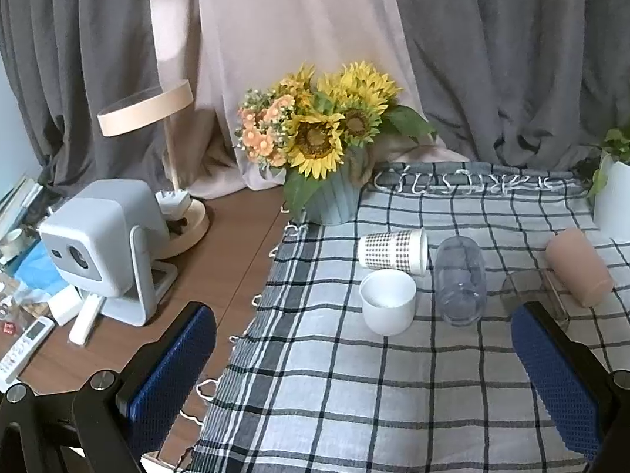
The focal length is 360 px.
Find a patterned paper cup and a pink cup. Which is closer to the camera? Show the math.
Patterned paper cup: at (392, 250), depth: about 50.3 cm
Pink cup: at (579, 267), depth: about 43.4 cm
Compare the depths: 43.4 < 50.3
Answer: pink cup
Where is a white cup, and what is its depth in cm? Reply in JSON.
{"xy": [387, 301], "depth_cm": 43.2}
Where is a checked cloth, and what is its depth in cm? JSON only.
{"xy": [397, 395], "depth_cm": 35.8}
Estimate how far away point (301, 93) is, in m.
0.499
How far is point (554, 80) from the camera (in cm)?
55.1
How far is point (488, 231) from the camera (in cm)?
60.1
